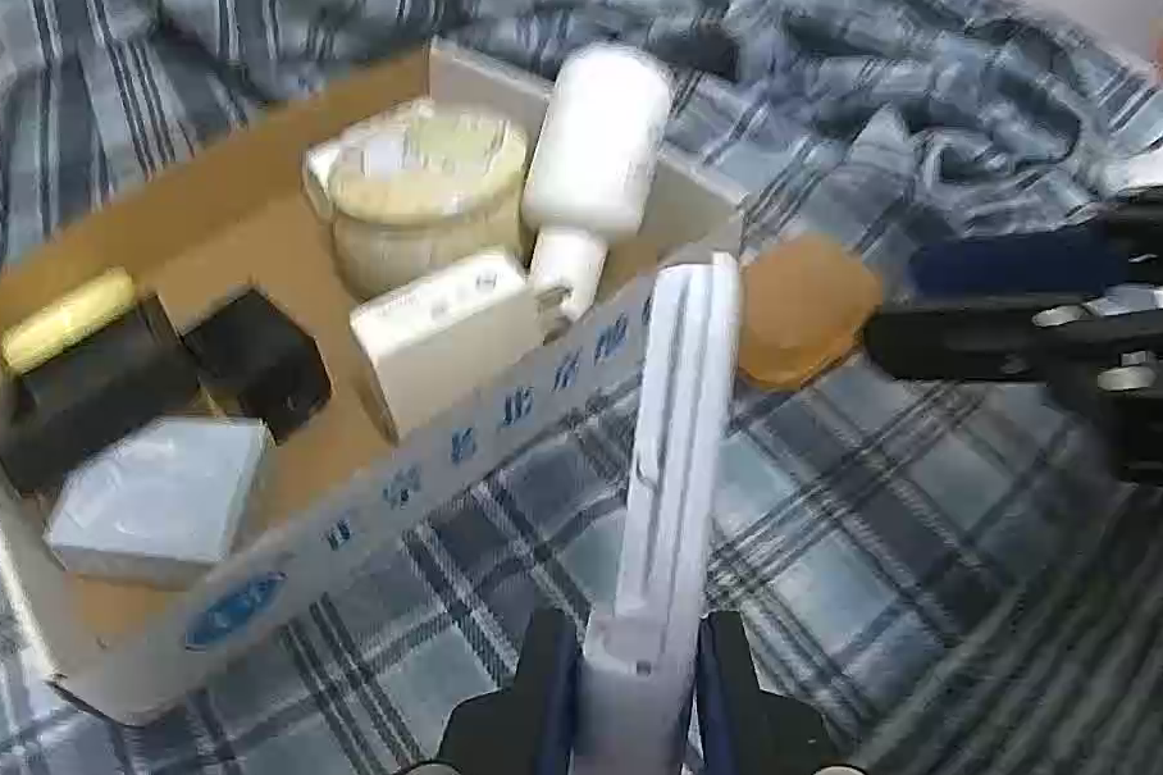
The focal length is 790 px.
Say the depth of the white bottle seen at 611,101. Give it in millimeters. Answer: 229 millimeters
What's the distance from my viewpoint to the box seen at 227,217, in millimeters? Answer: 285 millimeters
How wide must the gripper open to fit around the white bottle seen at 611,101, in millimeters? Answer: 37 millimeters
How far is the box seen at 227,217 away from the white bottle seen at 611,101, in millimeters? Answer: 171 millimeters
